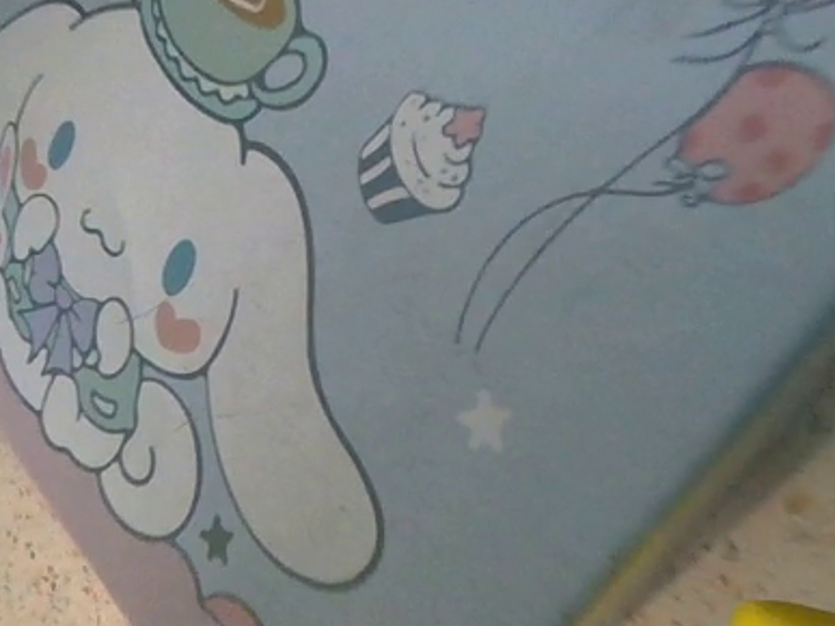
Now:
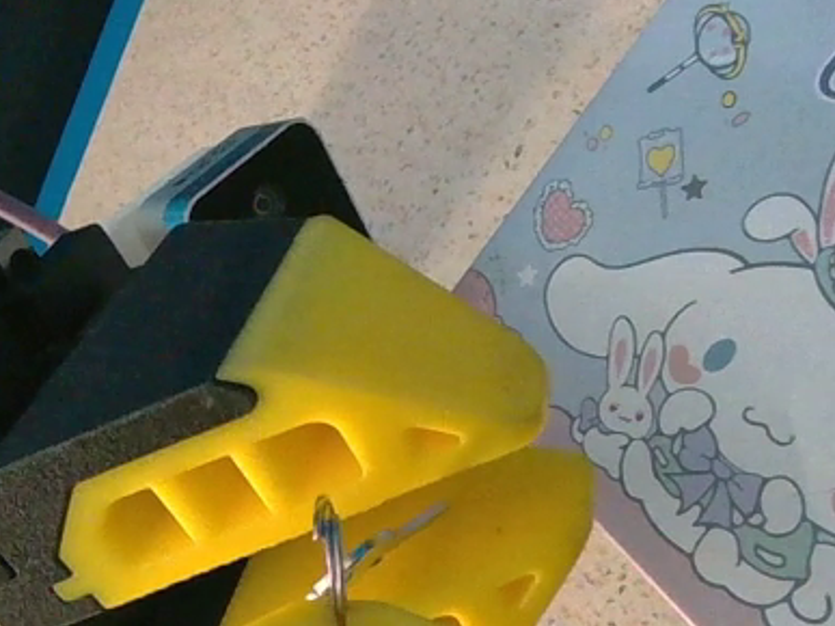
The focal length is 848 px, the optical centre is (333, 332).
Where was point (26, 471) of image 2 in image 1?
out of view
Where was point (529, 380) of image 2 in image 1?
moved
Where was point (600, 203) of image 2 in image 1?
out of view
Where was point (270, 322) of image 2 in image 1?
out of view
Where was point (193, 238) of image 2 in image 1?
out of view
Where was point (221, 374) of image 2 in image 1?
out of view
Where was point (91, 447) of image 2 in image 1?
out of view
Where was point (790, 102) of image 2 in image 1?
out of view
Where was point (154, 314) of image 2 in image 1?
out of view
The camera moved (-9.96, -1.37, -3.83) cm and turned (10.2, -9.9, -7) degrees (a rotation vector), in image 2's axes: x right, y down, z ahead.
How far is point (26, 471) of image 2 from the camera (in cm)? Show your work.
In image 1: out of view, so can't triangulate
Estimated depth ≈ 9.8 cm
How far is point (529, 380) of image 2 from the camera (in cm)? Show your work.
In image 1: it moved, so can't triangulate
Estimated depth ≈ 10.6 cm
